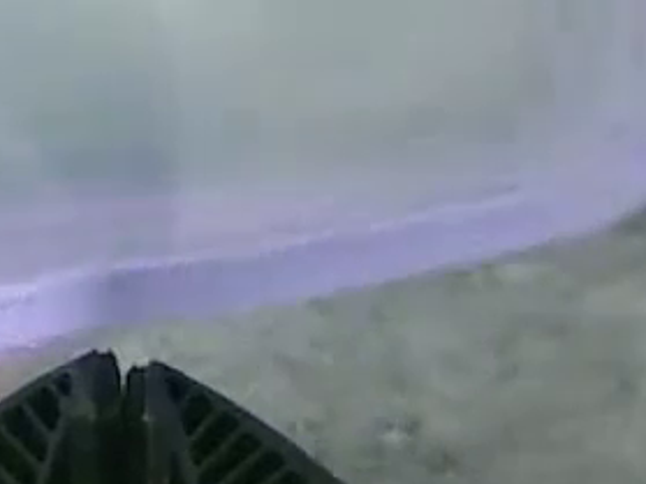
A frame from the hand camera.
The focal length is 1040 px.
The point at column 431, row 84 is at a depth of 148mm.
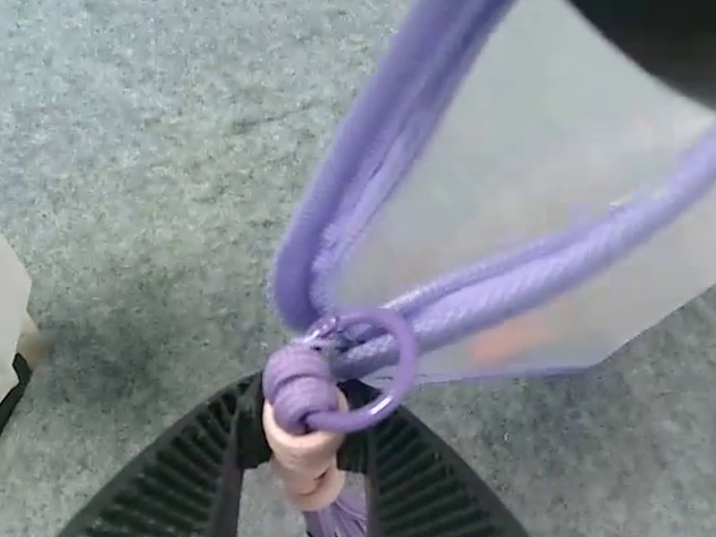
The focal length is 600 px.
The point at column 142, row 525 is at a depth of 81mm.
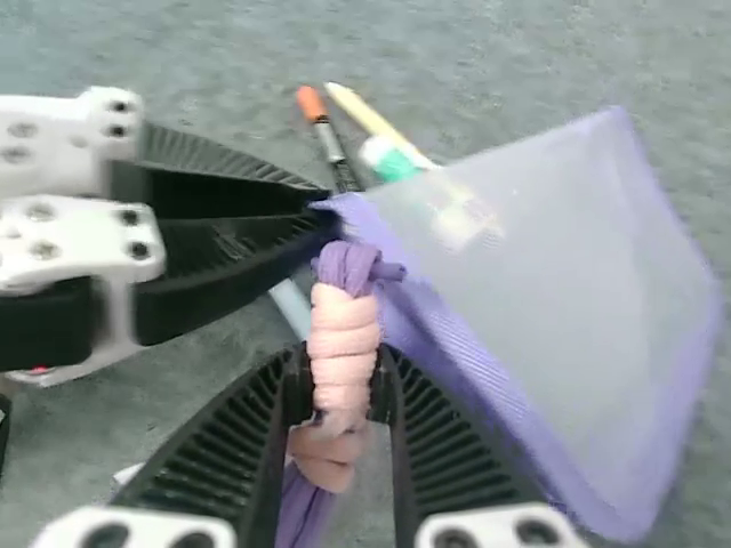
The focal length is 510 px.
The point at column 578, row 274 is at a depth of 273mm.
